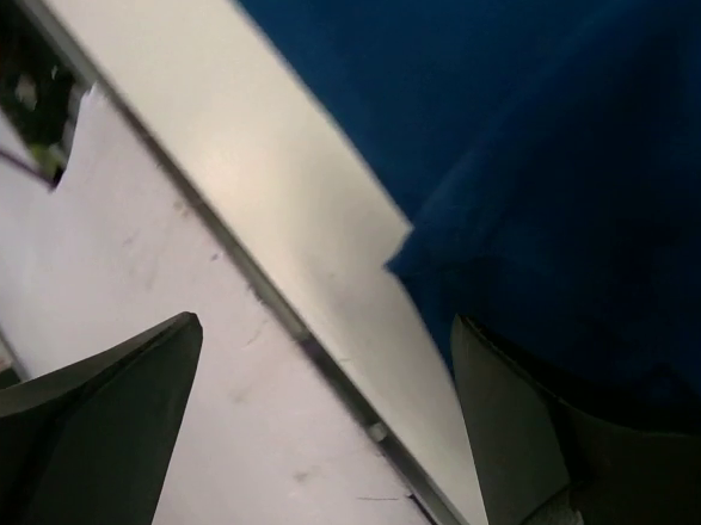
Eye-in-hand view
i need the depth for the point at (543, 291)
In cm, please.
15.0
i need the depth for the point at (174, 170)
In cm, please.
25.5
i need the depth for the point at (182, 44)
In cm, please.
21.9
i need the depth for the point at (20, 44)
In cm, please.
29.0
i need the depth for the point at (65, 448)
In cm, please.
7.6
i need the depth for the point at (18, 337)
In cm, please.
53.0
